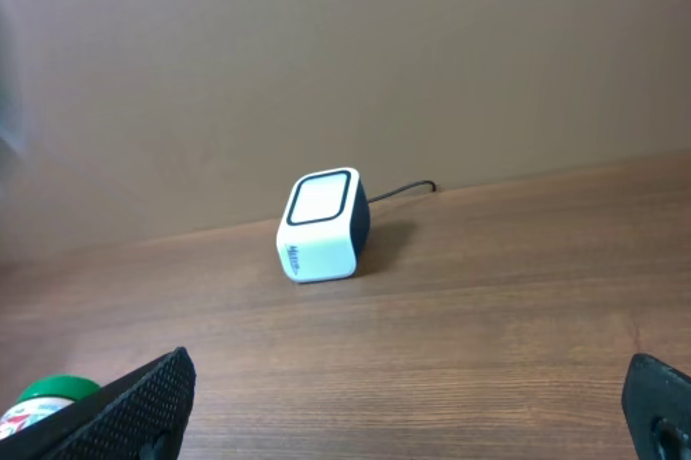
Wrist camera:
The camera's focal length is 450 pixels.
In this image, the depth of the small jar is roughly 338 mm.
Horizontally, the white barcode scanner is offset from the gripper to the left.
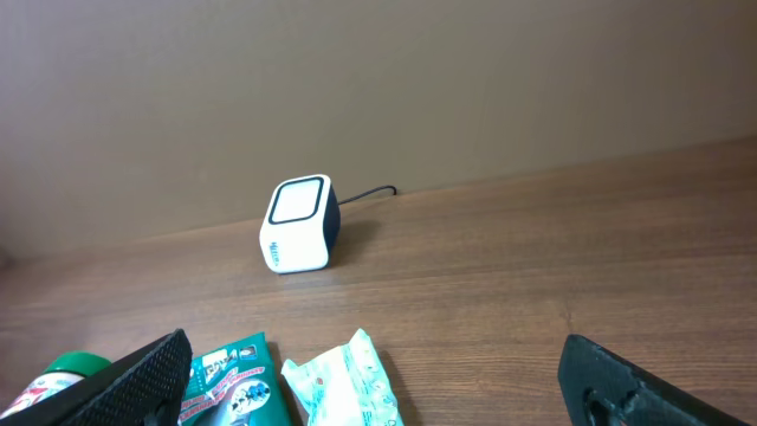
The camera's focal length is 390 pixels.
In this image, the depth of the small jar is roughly 338 mm.
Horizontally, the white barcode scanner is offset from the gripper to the left.
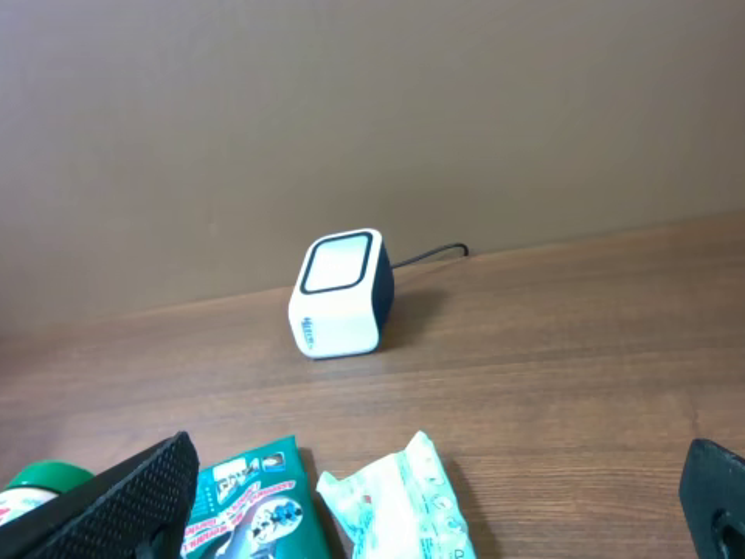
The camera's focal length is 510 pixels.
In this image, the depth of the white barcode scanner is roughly 494 mm.
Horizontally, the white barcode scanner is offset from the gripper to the left.
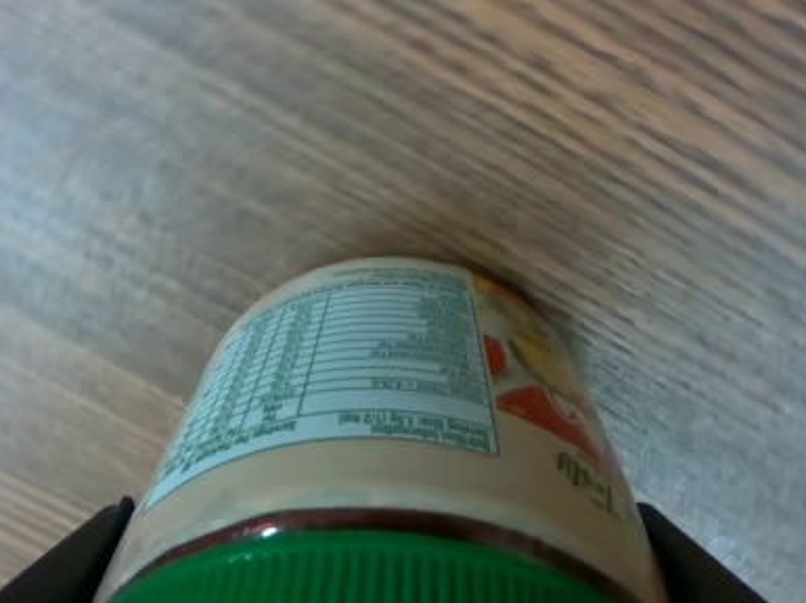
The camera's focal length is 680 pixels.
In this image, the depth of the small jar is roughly 62 mm.
